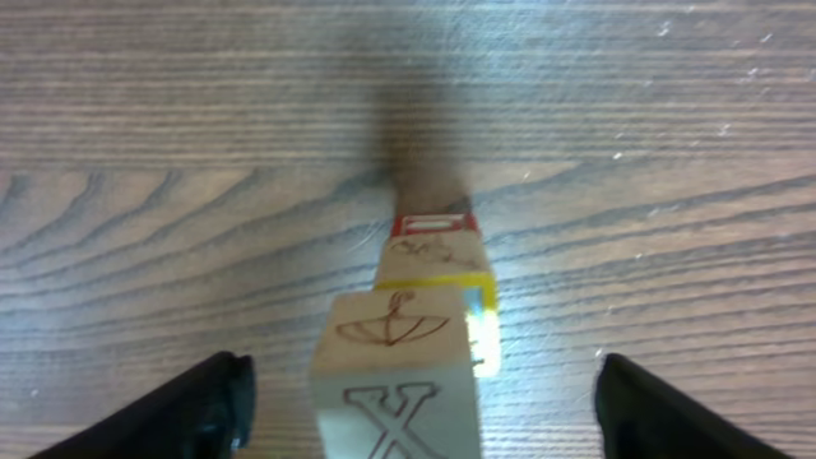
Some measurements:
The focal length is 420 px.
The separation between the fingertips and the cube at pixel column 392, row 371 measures 24 mm.
